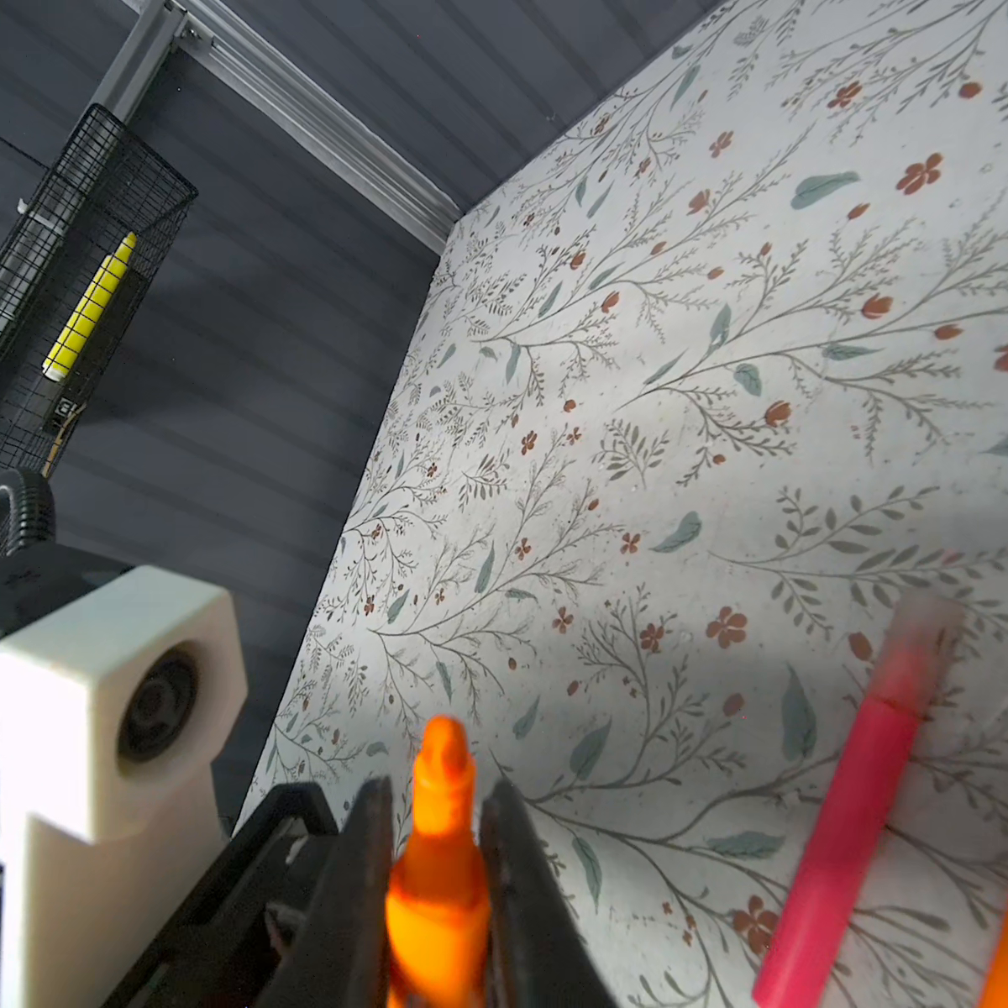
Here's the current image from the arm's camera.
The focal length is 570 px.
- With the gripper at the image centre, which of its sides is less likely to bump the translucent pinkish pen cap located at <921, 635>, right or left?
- left
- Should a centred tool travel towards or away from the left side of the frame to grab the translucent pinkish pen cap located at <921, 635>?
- away from
